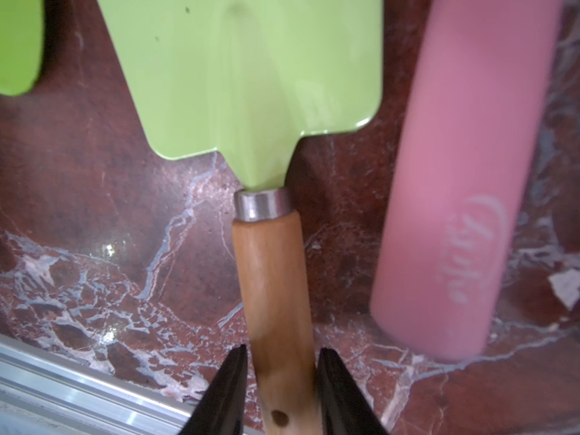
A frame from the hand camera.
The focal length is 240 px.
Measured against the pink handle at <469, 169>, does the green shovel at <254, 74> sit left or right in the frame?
left

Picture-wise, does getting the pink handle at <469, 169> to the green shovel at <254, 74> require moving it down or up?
up

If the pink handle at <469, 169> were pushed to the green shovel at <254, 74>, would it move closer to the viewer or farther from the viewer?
farther

